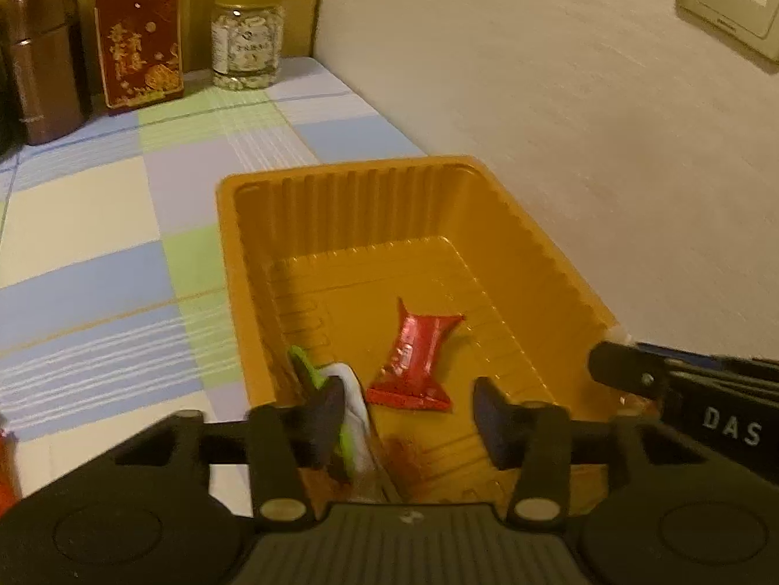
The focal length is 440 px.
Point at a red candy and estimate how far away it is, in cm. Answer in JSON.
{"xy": [404, 383], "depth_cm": 25.4}
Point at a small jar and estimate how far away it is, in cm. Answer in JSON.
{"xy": [249, 10], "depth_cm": 44.7}
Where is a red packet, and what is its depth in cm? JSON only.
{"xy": [136, 15], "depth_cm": 36.4}
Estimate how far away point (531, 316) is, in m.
0.306
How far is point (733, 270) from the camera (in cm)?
24.1
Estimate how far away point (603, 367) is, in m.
0.178
